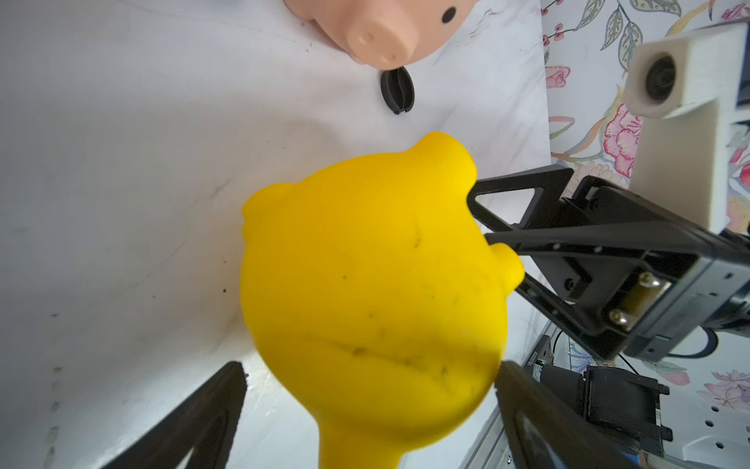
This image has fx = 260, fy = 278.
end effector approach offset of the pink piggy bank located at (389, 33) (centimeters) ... 8.4
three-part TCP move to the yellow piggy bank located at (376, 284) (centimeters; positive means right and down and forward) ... (0.1, -3.8, 0.2)
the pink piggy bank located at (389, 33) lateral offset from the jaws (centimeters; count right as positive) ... 0.8
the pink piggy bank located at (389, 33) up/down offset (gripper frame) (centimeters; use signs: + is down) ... -10.9
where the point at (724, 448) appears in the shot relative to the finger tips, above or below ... below
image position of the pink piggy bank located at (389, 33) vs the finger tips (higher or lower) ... higher
